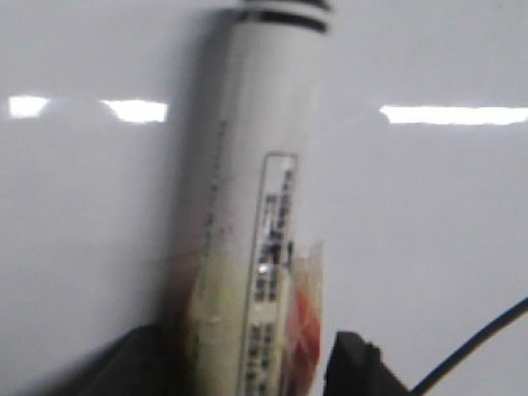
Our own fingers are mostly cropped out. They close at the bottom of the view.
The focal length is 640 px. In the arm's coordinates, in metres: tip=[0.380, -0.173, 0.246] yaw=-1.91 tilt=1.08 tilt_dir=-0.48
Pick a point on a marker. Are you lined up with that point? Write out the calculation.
Marker: at (250, 333)
Spot straight below the gripper: (244, 377)
Error right in the picture ≈ -0.005 m
Error up in the picture ≈ -0.003 m
Picture right, in the arm's axes = (cos(yaw), sin(yaw)) = (cos(-1.91), sin(-1.91)) = (-0.333, -0.943)
Picture up, in the arm's axes = (-sin(yaw), cos(yaw)) = (0.943, -0.333)
Move = error right * picture right + error up * picture up = -0.005 * (-0.333, -0.943) + (-0.003) * (0.943, -0.333) = (-0.001, 0.006) m
Target = tip + move = (0.380, -0.173) + (-0.001, 0.006) = (0.379, -0.167) m
Distance to move = sqrt((-0.001)^2 + 0.006^2) = 0.006 m
Lined up (within 0.02 m)? 0.006 < 0.02, so yes
